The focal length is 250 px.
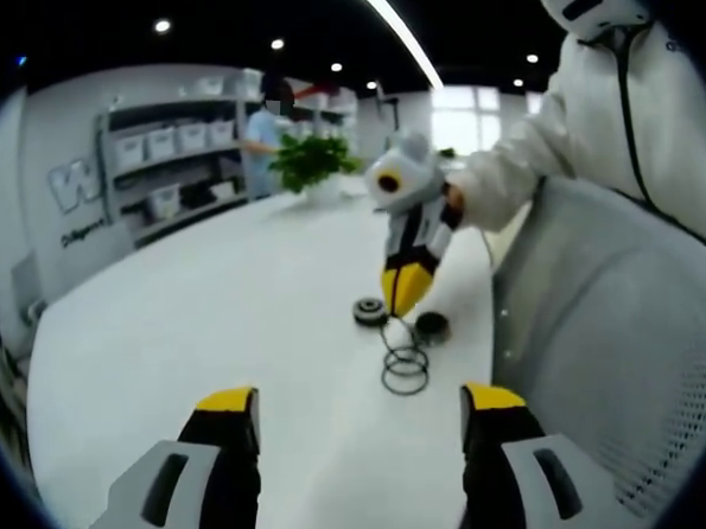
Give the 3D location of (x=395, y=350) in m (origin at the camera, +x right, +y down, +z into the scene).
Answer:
(0.044, 0.089, 0.250)

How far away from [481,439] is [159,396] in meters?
0.296

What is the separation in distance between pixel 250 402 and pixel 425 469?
0.137 metres

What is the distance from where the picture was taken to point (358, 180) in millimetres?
1639

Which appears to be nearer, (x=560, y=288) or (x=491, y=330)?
(x=560, y=288)

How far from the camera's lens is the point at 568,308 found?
0.157 m

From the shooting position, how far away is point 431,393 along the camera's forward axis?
195 millimetres

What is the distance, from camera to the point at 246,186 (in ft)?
8.723

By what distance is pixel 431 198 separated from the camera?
0.255 m

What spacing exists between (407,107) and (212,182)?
12.750ft

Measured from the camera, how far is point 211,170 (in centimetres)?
244.2

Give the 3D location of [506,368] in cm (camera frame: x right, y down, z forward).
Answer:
(17.0, 11.4, 22.6)

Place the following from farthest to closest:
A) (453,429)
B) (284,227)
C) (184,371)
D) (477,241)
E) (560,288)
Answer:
(284,227) > (477,241) > (184,371) > (560,288) > (453,429)

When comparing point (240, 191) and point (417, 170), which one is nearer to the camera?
point (417, 170)

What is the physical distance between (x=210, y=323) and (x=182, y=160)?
7.922 ft

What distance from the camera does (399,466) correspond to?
0.445 feet

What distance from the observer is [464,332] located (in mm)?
261

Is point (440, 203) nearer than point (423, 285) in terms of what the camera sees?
No

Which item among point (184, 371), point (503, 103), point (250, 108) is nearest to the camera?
point (184, 371)

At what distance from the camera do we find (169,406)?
17.7cm

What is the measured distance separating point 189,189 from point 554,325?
2.734 metres

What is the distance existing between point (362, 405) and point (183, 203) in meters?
2.551

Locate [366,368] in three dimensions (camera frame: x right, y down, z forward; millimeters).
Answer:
(13, 101, 231)
